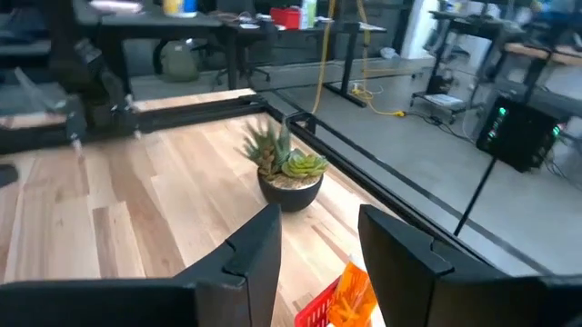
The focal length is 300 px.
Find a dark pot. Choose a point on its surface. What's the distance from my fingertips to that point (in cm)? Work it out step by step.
Where the fingertips would meet: pixel (325, 213), depth ≈ 10.9 cm
Dark pot: pixel (294, 199), depth ≈ 42.9 cm
Forward = object depth - fingertip depth = 42.9 - 10.9 = 32.0 cm
Right of the fingertips ≈ -1.5 cm
Down from the fingertips ≈ 3.4 cm
Total distance = sqrt(forward^2 + right^2 + down^2) = sqrt(32.0^2 + (-1.5)^2 + 3.4^2) = 32.2 cm
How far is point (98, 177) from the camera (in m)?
0.490
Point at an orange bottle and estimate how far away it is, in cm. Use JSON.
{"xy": [355, 302], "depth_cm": 27.3}
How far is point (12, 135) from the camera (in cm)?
52.2
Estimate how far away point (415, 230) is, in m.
0.081
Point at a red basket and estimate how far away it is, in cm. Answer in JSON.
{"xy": [318, 307], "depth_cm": 27.8}
